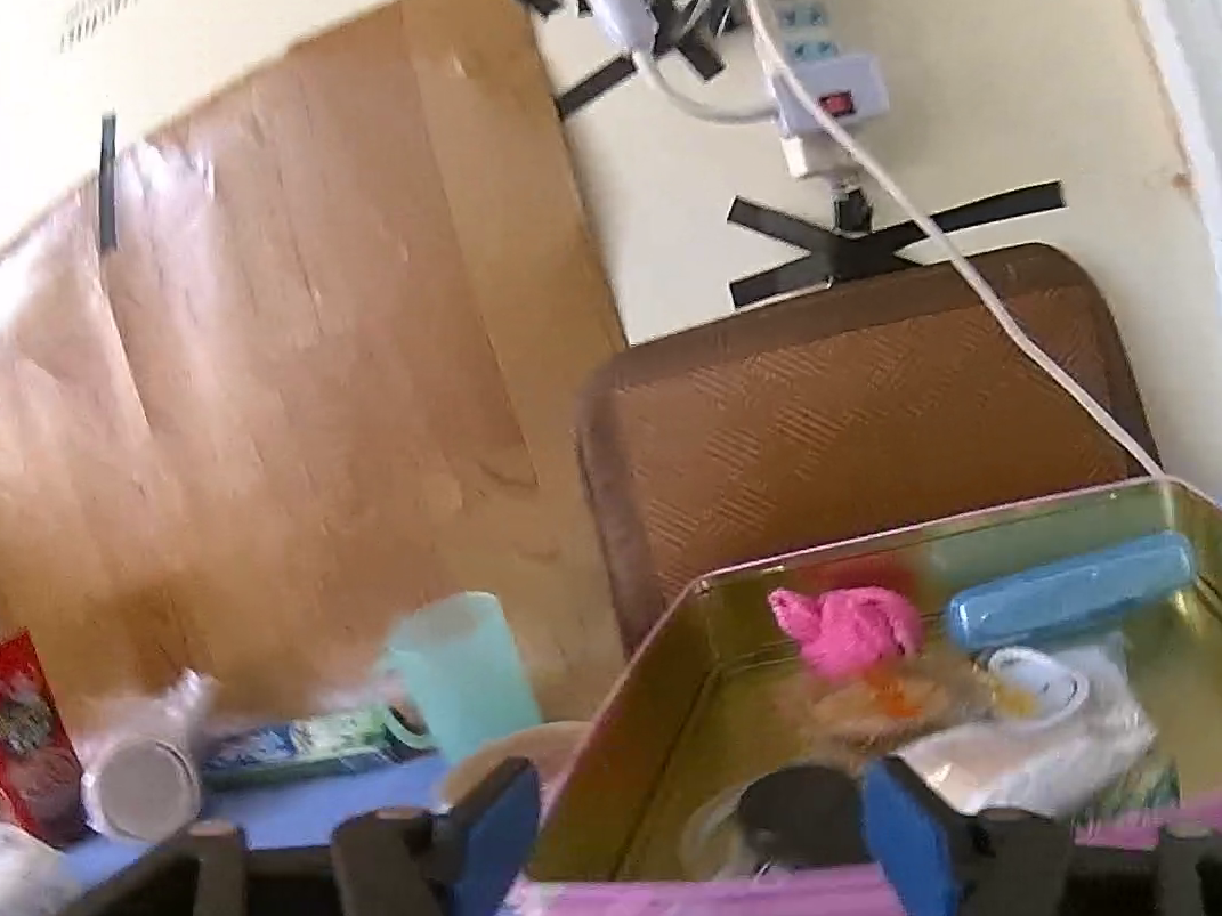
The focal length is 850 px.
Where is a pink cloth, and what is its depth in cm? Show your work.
Position in the image: (846, 631)
Edges: (788, 635), (922, 631)
Apparent span = √((922 − 788)² + (635 − 631)²) = 134 px
Actual span ≈ 7.3 cm
Distance from the camera = focal length × actual span / apparent span = 850 × 7.3 / 134 = 46.3 cm
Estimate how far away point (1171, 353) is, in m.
0.510
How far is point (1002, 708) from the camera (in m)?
0.334
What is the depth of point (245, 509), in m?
0.614
